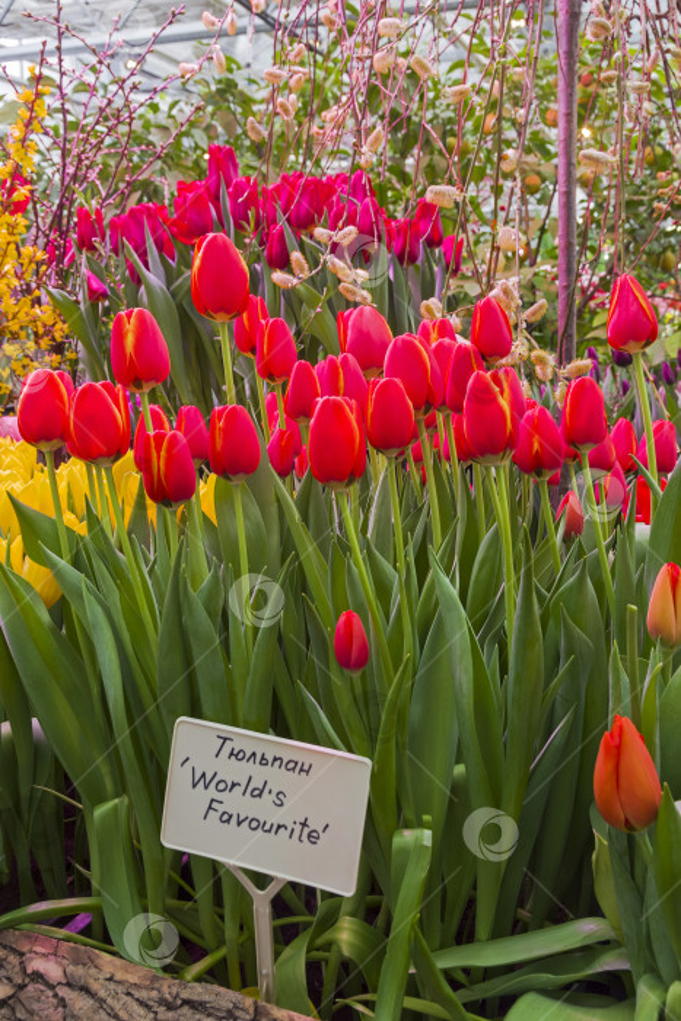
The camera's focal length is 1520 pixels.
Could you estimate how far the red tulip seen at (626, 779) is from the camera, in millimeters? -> ~849 mm.
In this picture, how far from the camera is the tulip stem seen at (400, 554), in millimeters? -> ~1069 mm.
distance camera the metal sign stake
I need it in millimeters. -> ~1003 mm.
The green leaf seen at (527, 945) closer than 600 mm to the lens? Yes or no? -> No.
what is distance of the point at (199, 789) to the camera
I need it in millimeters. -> ~1003 mm.
